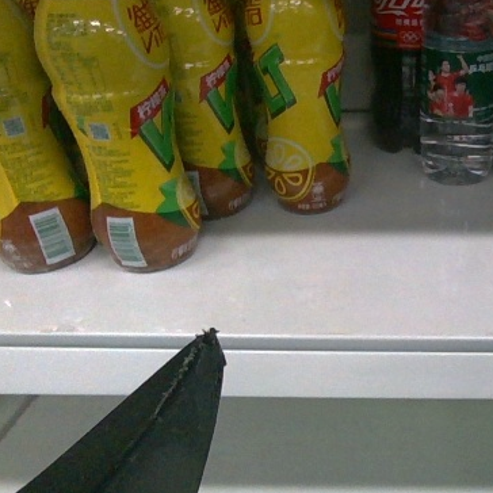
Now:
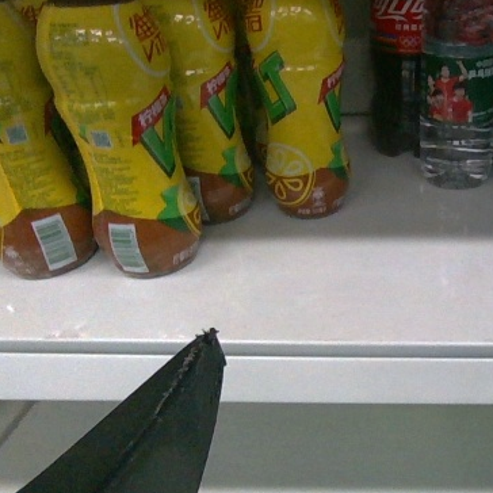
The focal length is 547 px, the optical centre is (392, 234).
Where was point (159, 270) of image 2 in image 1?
[157, 264]
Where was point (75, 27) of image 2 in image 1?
[73, 18]
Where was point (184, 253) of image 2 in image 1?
[183, 248]
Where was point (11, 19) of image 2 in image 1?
[9, 10]
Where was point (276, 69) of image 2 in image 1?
[276, 63]
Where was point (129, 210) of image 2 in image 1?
[127, 203]
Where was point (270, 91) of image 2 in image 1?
[269, 85]
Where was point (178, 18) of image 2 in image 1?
[177, 10]
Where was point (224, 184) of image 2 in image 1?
[223, 179]
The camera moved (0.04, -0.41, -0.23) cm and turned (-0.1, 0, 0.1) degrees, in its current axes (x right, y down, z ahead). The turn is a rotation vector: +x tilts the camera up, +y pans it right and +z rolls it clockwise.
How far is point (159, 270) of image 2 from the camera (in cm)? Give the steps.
Match in image 1: (157, 264)
Lens distortion: small
Without the rotation = (157, 264) rotated by (0.1, 0, -0.1) degrees = (157, 263)
Shift in y = 263 − 270 = -7 px, too small to triangulate
Estimated depth ≈ 35.8 cm
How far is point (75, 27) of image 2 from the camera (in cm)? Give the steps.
Match in image 1: (73, 18)
Lens distortion: small
Without the rotation = (73, 18) rotated by (0.1, 0, -0.1) degrees = (72, 17)
Shift in y = 17 − 27 = -10 px
Pixels from centre = 17 − 234 = -217 px
Depth = (focal length × move down − pixels from centre × move ahead) ÷ shift = (547 × (-0.41) − (-217) × (-0.23)) ÷ (-10) = (-224.27 − 49.91) ÷ (-10) = -274.18 ÷ (-10) = 27.4 cm
